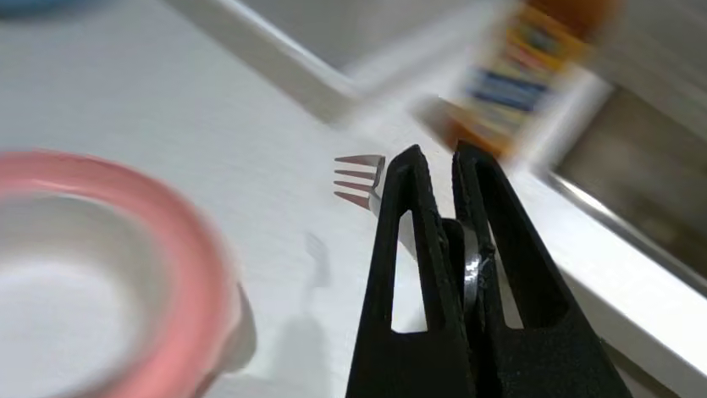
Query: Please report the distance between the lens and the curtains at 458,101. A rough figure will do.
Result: I can't find the curtains in this picture.
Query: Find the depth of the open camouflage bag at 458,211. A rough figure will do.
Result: I don't see the open camouflage bag anywhere in the frame.
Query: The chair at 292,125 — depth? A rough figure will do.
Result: I can't see the chair here.
